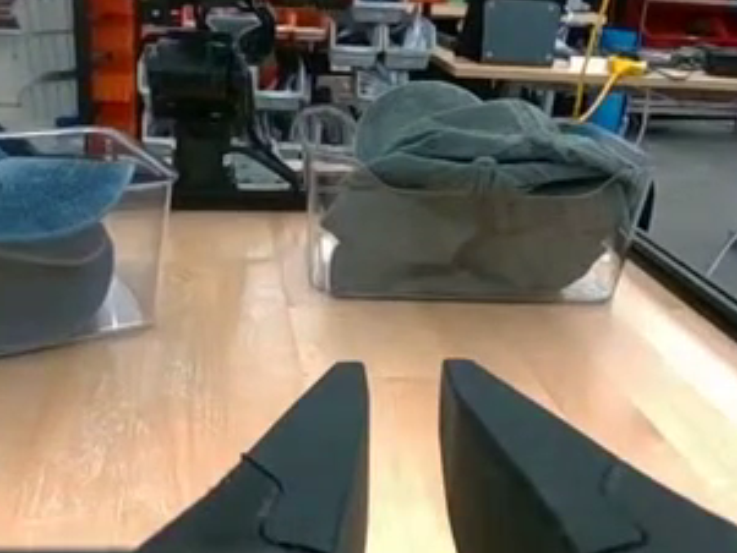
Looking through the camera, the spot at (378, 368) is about 46.6 centimetres away.
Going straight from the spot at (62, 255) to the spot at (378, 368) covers 19.0 centimetres.
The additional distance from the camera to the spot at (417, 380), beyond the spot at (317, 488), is 38.7 centimetres.
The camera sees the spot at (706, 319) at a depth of 56.3 centimetres.
